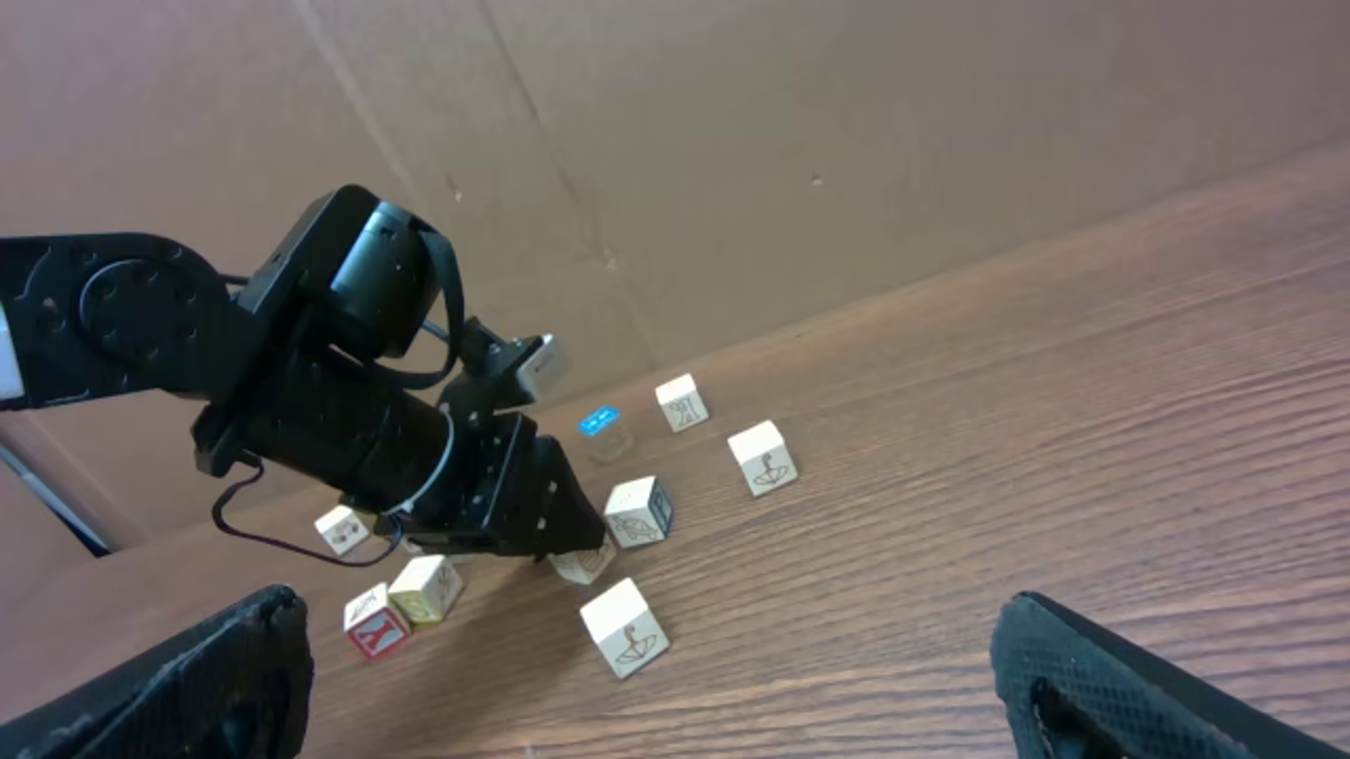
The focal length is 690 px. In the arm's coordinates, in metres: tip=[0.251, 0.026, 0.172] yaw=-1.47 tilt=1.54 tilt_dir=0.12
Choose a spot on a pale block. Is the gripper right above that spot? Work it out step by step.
Pale block: pixel (629, 639)
Going straight down, the gripper lands: below the picture
Offset right in the picture ≈ -0.094 m
Offset up in the picture ≈ 0.171 m
Picture right, in the arm's axes = (cos(yaw), sin(yaw)) = (cos(-1.47), sin(-1.47)) = (0.101, -0.995)
Picture up, in the arm's axes = (-sin(yaw), cos(yaw)) = (0.995, 0.101)
Move = offset right × picture right + offset up × picture up = -0.094 × (0.101, -0.995) + 0.171 × (0.995, 0.101) = (0.161, 0.111) m
New position = tip + move = (0.251, 0.026) + (0.161, 0.111) = (0.412, 0.137) m
Length of the move = √(0.161² + 0.111²) = 0.196 m
Lined up (within 0.02 m)? 0.196 ≥ 0.02, so no
